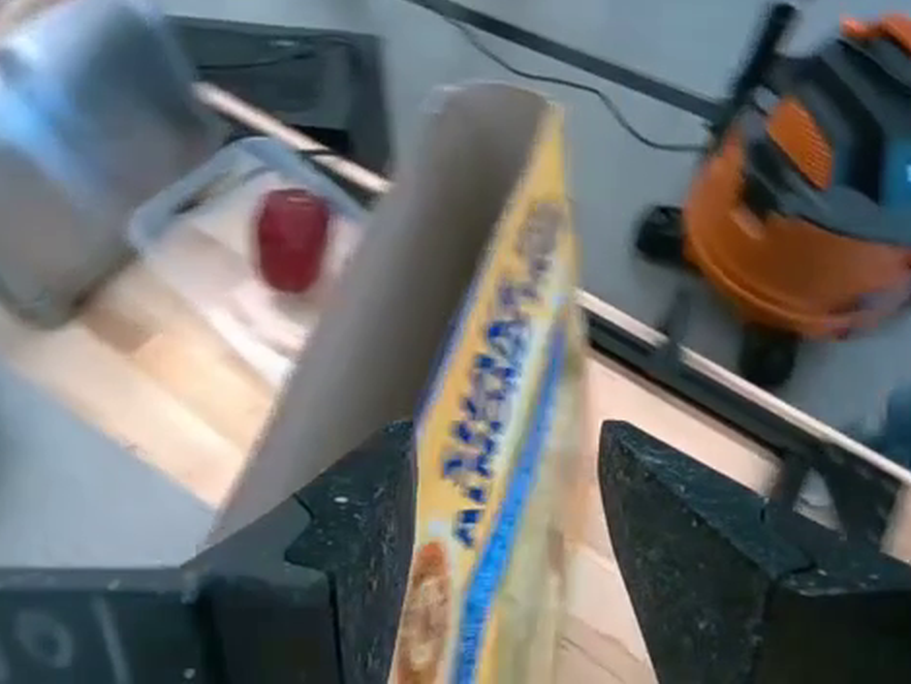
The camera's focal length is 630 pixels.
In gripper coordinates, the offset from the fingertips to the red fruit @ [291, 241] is 14 centimetres left, 4 centimetres down and 39 centimetres forward.
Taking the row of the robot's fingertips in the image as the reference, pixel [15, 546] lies below it.
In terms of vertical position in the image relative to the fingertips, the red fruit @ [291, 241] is further up.
